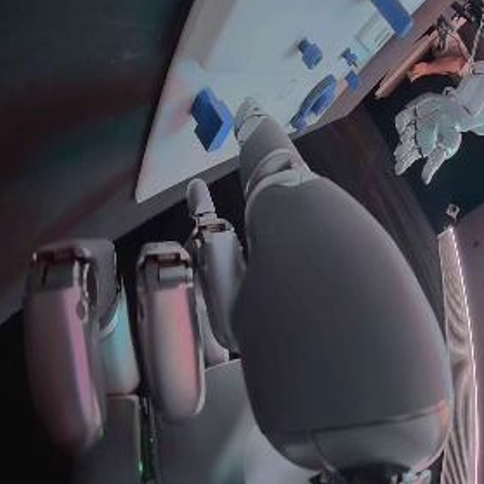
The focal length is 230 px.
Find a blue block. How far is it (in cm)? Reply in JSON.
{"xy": [212, 115], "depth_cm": 12.6}
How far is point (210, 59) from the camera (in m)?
0.094
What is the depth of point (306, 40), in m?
0.141
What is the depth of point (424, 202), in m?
2.432
